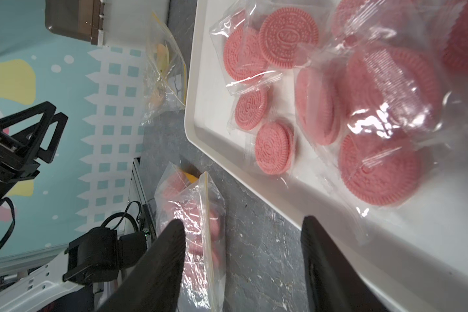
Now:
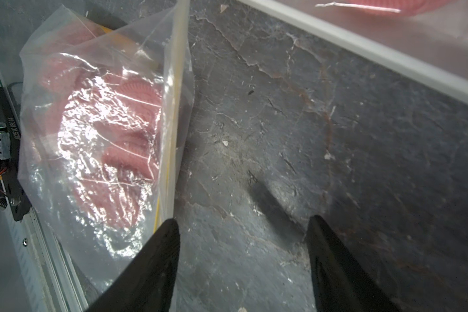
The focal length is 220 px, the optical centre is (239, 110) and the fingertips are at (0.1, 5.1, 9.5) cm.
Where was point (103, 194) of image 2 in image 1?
[189, 269]
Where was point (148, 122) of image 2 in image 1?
[200, 229]
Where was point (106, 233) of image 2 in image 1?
[192, 292]
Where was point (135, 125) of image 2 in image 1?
[197, 231]
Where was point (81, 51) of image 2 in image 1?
[176, 199]
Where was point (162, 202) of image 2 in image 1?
[213, 272]
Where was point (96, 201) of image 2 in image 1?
[186, 273]
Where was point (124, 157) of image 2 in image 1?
[195, 248]
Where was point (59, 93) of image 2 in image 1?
[170, 215]
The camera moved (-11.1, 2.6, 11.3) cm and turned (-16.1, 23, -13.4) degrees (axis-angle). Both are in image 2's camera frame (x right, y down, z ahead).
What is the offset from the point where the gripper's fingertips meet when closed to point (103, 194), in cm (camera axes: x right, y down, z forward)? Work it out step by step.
Same point in image 1: (189, 269)
Lens distortion: small
Without the rotation = (189, 269) rotated by (16.1, -23, 13.4) degrees = (64, 185)
Parallax in x = 64 − 103 = -39 px
Pixels from centre = 64 − 239 = -175 px
Depth = (focal length × move right − pixels from centre × move ahead) ÷ parallax = (220 × (-11.1) − (-175) × 11.3) ÷ (-39) = (-2442 − (-1977.5)) ÷ (-39) = -464.5 ÷ (-39) = 11.9 cm
Right of the camera ≈ -7.4 cm
Down from the camera ≈ 4.2 cm
Offset = (right, down, depth) − fingertips = (-7.4, 4.2, 11.9) − (0.1, 5.1, 9.5) = (-7.5, -0.9, 2.4) cm
Is that point where the fingertips would close? no
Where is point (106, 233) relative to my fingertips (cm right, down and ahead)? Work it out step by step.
Same point in image 1: (192, 292)
Lens distortion: small
Without the rotation = (192, 292) rotated by (16.1, -23, 13.4) degrees = (66, 205)
Parallax in x = 66 − 106 = -40 px
Pixels from centre = 66 − 239 = -173 px
Depth = (focal length × move right − pixels from centre × move ahead) ÷ parallax = (220 × (-11.1) − (-173) × 11.3) ÷ (-40) = (-2442 − (-1954.9)) ÷ (-40) = -487.1 ÷ (-40) = 12.2 cm
Right of the camera ≈ -7.4 cm
Down from the camera ≈ 6.3 cm
Offset = (right, down, depth) − fingertips = (-7.4, 6.3, 12.2) − (0.1, 5.1, 9.5) = (-7.5, 1.2, 2.7) cm
Is that point where the fingertips would close? no
